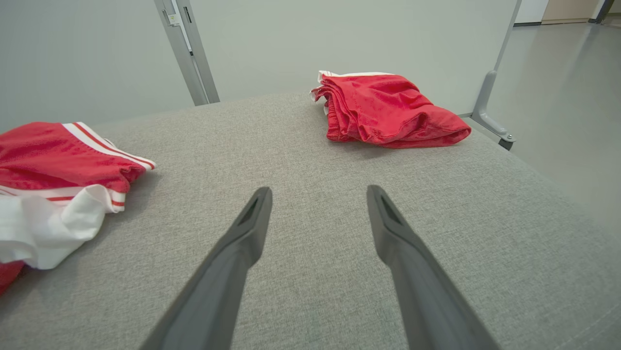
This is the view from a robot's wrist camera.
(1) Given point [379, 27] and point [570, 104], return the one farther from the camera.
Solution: Point [570, 104]
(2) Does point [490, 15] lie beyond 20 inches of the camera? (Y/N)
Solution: Y
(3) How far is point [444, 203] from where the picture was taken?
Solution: 8.5 inches
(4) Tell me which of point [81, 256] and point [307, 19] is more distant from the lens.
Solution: Point [307, 19]
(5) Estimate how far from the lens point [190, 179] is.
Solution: 9.8 inches
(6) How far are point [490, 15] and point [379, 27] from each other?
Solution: 14.9 inches
